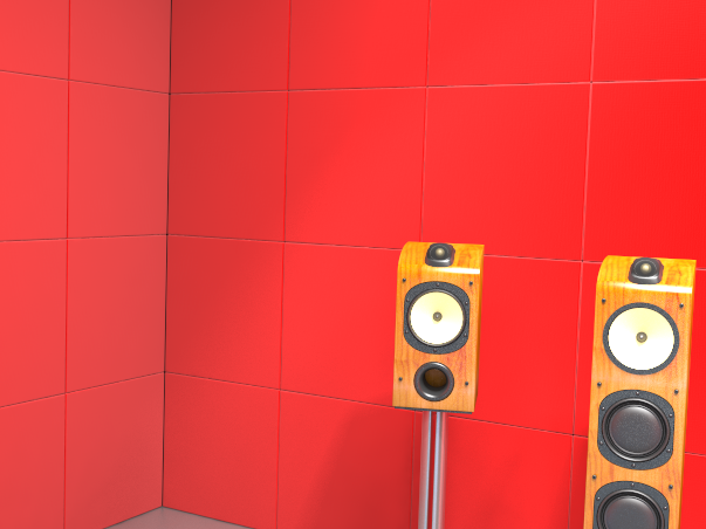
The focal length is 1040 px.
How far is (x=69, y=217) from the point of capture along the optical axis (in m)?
3.26

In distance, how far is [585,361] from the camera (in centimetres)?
298

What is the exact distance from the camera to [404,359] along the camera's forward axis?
2613 millimetres

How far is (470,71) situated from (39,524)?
6.36 feet

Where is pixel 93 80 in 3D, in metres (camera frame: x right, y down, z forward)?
(-0.84, -0.60, 3.31)

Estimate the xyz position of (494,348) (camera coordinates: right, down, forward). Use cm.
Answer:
(42, 25, 311)

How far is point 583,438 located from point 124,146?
5.73 ft

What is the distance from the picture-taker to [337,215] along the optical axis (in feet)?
11.0

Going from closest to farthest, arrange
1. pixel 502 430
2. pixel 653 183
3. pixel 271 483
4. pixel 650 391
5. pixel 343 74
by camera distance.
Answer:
pixel 650 391
pixel 653 183
pixel 502 430
pixel 343 74
pixel 271 483

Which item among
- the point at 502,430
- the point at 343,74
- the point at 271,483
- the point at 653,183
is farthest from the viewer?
the point at 271,483

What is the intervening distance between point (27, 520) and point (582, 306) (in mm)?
1809

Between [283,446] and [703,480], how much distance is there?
134 centimetres

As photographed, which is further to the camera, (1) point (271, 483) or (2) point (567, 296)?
(1) point (271, 483)

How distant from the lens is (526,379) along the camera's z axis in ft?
10.1

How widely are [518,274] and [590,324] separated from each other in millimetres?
253

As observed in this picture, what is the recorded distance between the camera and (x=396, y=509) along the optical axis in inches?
130

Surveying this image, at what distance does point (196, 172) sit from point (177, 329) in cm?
57

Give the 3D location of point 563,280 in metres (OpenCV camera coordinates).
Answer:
(0.60, 0.05, 3.00)

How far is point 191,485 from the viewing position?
12.1ft

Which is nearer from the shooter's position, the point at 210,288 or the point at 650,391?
the point at 650,391

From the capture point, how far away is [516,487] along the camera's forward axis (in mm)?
3099

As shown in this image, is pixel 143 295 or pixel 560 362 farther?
pixel 143 295

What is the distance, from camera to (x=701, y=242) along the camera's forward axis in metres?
2.81
